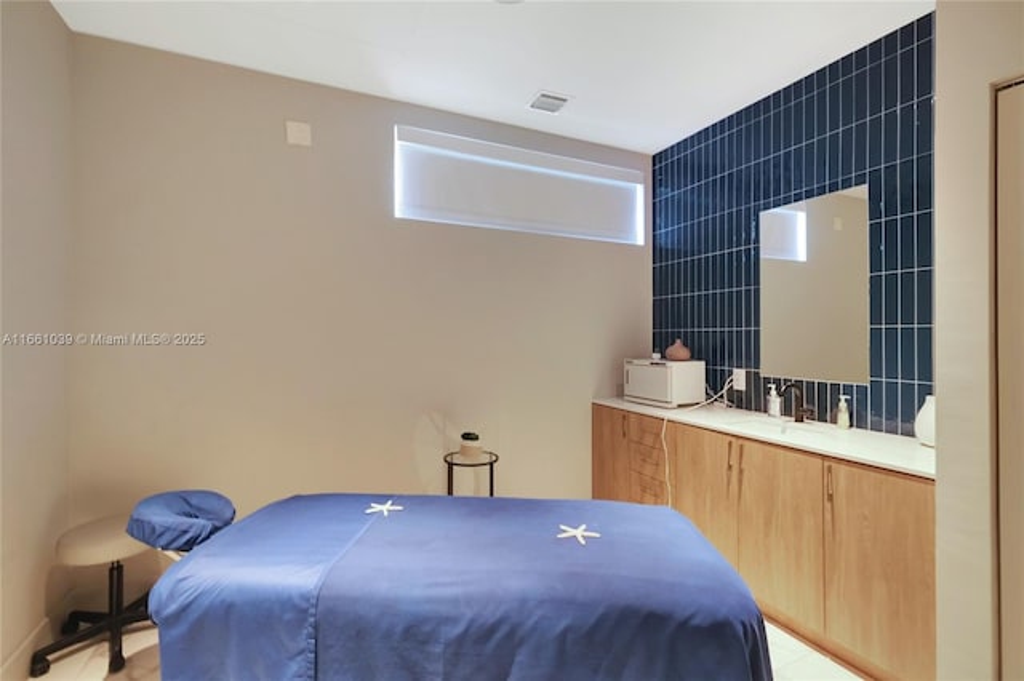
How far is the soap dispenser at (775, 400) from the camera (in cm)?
269.2
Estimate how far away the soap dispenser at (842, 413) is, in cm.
237.5
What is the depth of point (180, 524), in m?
1.71
